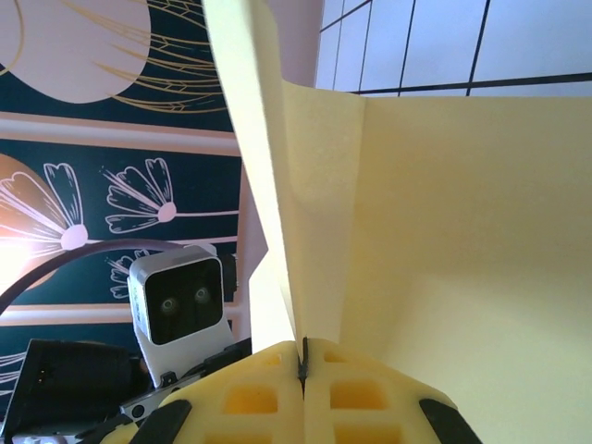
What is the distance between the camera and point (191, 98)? The depth of point (191, 98) is 631 millimeters.
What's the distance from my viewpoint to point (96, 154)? From the lens, point (96, 154) is about 626 millimeters away.
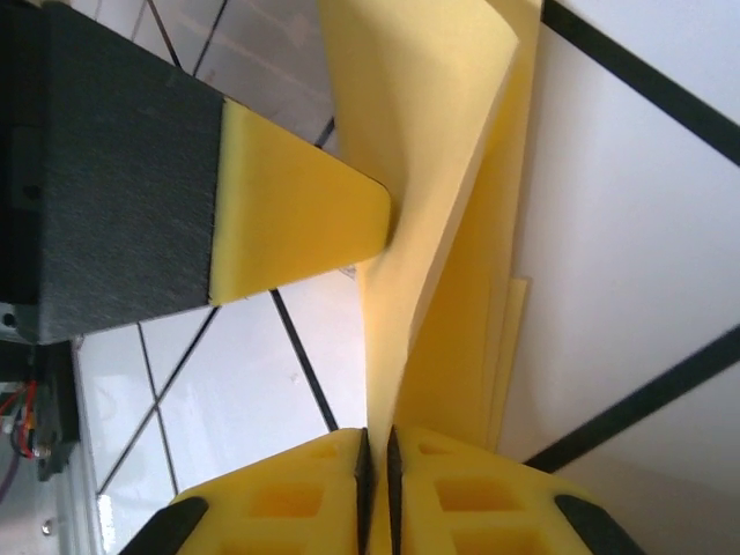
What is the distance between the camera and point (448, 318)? The depth of point (448, 318) is 89 millimeters.
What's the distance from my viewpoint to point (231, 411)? From the lens, point (231, 411) is about 157 millimeters away.
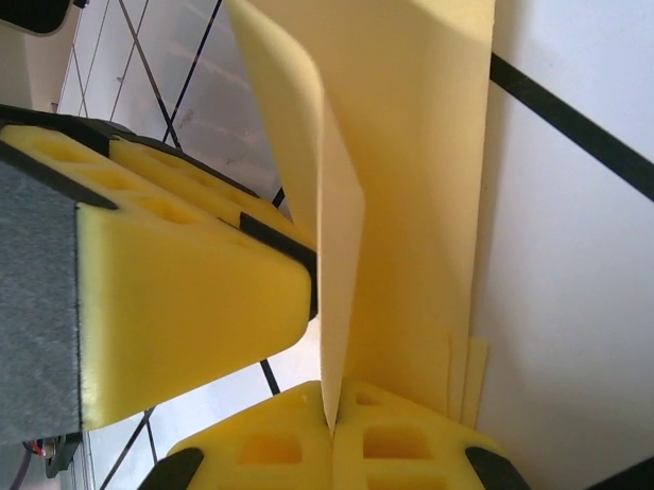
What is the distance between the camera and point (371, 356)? The depth of point (371, 356) is 96 millimeters.
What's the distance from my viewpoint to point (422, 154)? From the lens, point (422, 154) is about 91 millimeters away.
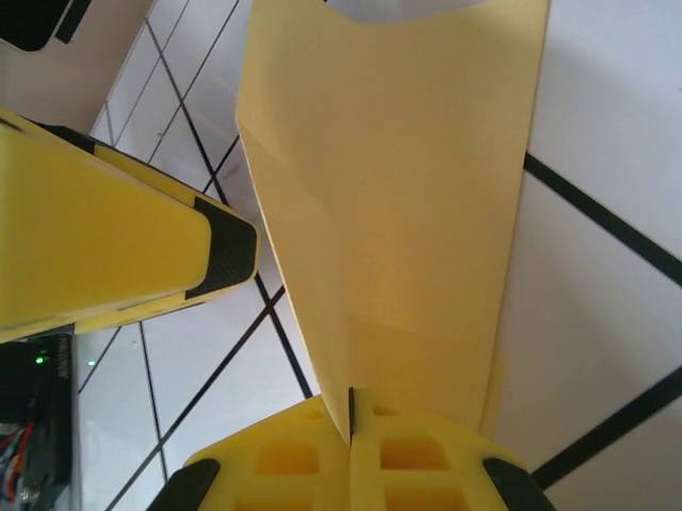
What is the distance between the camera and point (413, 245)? The depth of point (413, 245) is 124 millimeters.
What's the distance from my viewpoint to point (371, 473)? From the lens, point (371, 473) is about 61 millimeters away.
